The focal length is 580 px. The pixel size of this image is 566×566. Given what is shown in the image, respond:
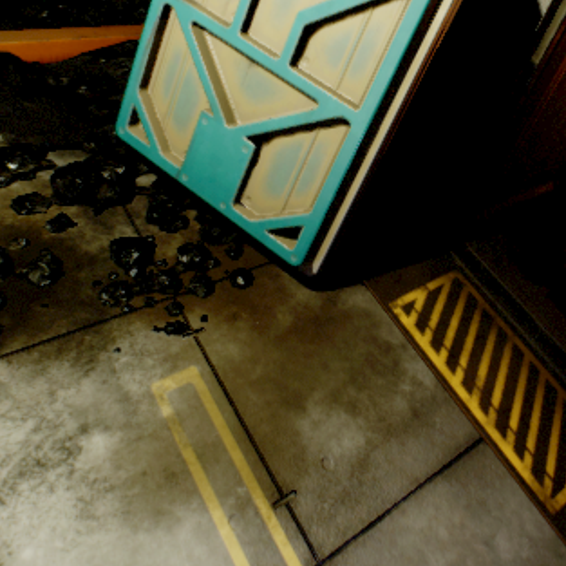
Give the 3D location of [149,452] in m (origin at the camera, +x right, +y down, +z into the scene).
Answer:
(-0.55, 0.70, 2.89)

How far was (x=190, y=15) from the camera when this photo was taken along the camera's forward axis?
10.2 ft

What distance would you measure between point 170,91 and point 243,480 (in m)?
2.15

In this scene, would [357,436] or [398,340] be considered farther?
[398,340]

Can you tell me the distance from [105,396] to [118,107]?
84.3 inches

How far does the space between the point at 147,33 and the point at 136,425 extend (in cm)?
209

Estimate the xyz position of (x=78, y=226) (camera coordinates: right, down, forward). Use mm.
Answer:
(-1127, -358, 3574)

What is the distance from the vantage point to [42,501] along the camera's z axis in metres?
2.73

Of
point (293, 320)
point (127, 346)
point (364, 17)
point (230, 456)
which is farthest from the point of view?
point (293, 320)

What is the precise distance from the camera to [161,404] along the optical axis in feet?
9.95

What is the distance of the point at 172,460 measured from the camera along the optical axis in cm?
289

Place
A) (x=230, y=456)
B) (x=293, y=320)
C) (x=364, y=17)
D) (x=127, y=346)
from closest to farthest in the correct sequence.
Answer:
(x=364, y=17), (x=230, y=456), (x=127, y=346), (x=293, y=320)

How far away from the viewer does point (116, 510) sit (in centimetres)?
274

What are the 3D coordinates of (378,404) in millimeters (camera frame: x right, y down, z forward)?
(529, 617, 3203)

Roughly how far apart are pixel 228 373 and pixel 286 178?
106cm

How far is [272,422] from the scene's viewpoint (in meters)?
3.06

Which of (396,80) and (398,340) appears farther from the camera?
(398,340)

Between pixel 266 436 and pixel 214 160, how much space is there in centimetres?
151

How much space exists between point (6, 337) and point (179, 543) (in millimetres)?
1258

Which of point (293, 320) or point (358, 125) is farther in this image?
point (293, 320)

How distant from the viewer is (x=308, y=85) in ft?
9.42

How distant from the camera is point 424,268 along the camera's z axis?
12.4 feet

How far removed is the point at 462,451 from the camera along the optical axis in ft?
10.2
